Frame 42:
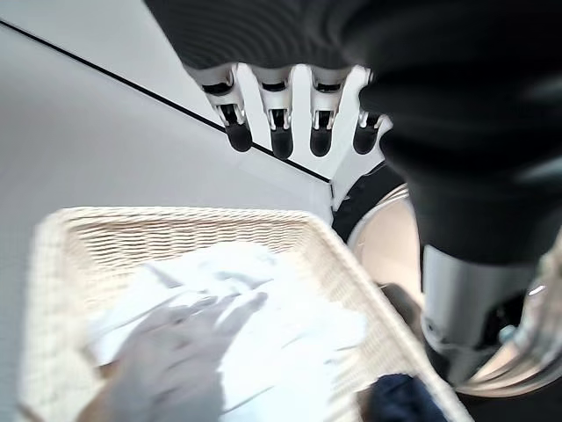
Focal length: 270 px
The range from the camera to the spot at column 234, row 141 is seventeen centimetres.
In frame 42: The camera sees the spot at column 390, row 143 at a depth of six centimetres.
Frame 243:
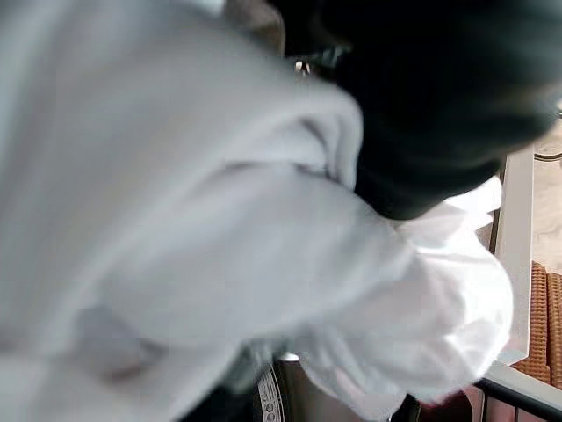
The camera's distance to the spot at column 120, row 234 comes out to seven centimetres.
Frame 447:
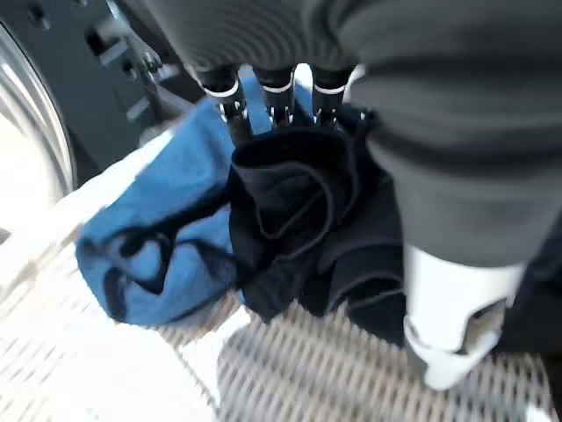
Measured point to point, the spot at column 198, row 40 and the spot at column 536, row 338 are eighteen centimetres apart.
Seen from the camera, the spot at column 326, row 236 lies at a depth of fourteen centimetres.
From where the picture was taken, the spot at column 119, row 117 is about twenty-six centimetres away.
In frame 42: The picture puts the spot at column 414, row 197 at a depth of seven centimetres.
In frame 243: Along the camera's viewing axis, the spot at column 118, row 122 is seven centimetres out.
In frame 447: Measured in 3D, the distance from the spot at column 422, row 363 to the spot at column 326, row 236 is seven centimetres.
